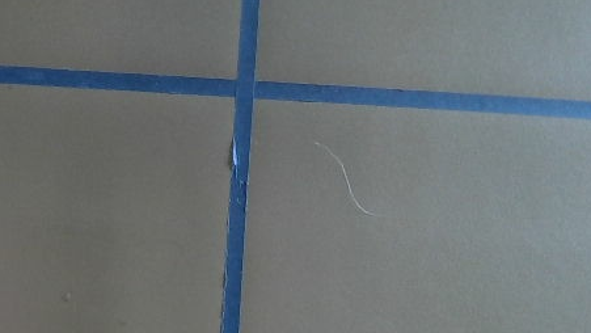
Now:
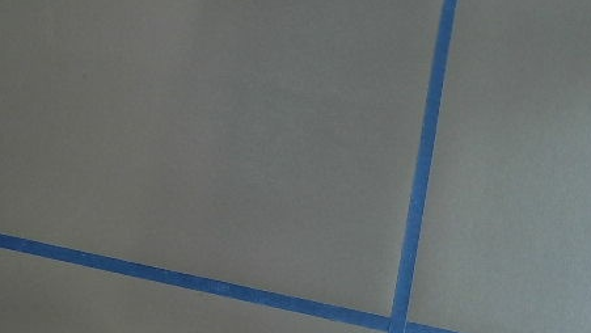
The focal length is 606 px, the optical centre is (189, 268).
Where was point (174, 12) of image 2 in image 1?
out of view
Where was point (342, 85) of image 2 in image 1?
out of view
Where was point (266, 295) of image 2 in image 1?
[88, 76]
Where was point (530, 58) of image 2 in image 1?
out of view
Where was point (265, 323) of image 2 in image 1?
[92, 109]
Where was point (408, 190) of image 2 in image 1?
out of view
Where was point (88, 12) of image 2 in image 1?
out of view
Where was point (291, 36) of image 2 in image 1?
out of view
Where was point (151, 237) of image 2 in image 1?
out of view
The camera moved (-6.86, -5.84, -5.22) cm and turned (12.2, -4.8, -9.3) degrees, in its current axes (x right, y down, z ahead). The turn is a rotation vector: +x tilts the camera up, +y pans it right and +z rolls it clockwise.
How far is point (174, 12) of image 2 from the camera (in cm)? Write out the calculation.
Same point in image 1: out of view, so can't triangulate
Depth ≈ 47.3 cm
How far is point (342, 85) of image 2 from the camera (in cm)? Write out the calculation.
Same point in image 1: out of view, so can't triangulate
Depth ≈ 45.1 cm
